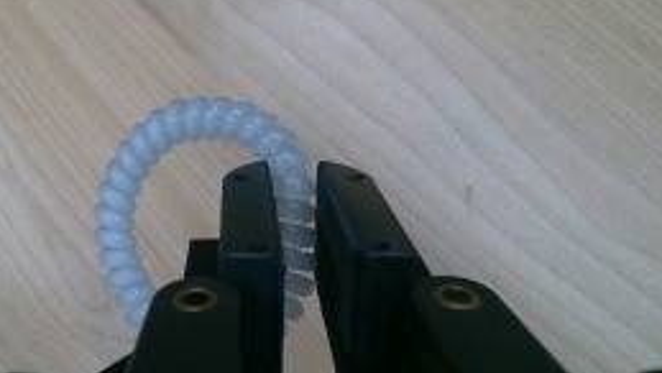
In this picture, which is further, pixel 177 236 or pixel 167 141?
pixel 177 236

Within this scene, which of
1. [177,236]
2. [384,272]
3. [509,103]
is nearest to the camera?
[384,272]

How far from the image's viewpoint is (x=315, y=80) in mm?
182

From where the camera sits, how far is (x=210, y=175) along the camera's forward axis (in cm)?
17.2

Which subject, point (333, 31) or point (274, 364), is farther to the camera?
point (333, 31)

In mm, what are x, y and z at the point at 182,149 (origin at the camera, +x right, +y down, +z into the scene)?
(-48, -12, 173)

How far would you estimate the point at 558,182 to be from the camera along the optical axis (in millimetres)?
184

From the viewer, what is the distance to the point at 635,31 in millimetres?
198

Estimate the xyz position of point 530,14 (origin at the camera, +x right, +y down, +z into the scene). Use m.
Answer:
(0.065, -0.058, 0.195)

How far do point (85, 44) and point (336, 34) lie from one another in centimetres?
8.4

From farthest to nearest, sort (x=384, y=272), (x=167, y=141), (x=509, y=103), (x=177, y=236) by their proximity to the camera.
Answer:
(x=509, y=103) > (x=177, y=236) > (x=167, y=141) > (x=384, y=272)

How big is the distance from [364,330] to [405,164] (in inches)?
4.22

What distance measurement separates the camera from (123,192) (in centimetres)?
10.0

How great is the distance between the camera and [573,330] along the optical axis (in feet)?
0.57

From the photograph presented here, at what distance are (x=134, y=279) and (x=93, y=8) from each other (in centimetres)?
11.8

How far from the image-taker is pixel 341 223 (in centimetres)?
8.5

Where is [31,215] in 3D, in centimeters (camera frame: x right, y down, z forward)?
(-9.4, 0.9, 16.3)

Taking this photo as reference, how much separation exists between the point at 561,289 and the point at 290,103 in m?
0.10

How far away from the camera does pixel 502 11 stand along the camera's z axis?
19.4cm

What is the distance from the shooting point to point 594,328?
176 mm

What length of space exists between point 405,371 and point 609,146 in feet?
0.46

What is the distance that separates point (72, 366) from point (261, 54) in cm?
11.4
